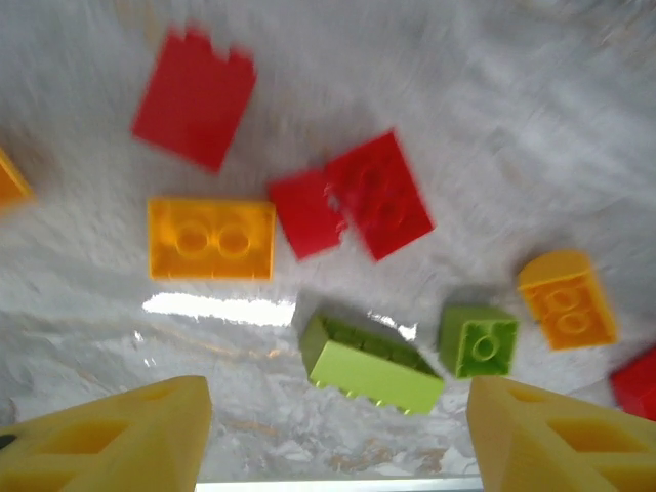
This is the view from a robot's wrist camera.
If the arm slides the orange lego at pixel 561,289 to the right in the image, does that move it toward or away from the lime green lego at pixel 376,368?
away from
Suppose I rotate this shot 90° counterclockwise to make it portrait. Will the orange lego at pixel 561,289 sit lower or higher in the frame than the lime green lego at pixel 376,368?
higher
